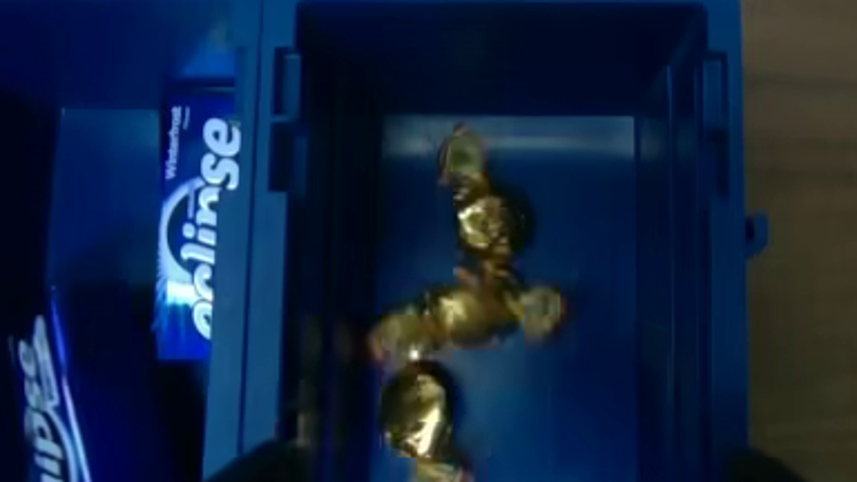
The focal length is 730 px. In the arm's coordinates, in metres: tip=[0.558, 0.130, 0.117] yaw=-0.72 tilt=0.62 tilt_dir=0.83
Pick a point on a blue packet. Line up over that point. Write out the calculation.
Blue packet: at (199, 112)
Going straight down, the gripper lands at: (517, 374)
Gap right in the image: about -0.092 m
Gap up in the image: about 0.072 m
Image right, in the arm's axes = (cos(yaw), sin(yaw)) = (cos(-0.72), sin(-0.72)) = (0.752, -0.659)
Image up, in the arm's axes = (-sin(yaw), cos(yaw)) = (0.659, 0.752)
Move = gap right * image right + gap up * image up = -0.092 * (0.752, -0.659) + 0.072 * (0.659, 0.752) = (-0.022, 0.115) m
Target = tip + move = (0.558, 0.130) + (-0.022, 0.115) = (0.536, 0.245) m
Length of the move = sqrt((-0.022)^2 + 0.115^2) = 0.117 m
Lined up to begin with (within 0.02 m)? 0.117 >= 0.02, so no
